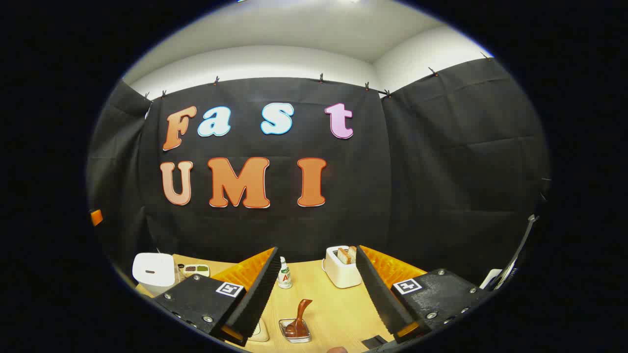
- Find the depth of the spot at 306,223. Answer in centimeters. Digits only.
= 88.9
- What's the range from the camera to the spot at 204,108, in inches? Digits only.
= 28.6
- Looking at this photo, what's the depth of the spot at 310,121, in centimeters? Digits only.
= 89.4
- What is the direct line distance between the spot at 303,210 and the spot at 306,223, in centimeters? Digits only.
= 9.4
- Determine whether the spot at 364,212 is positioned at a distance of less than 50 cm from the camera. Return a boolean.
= false
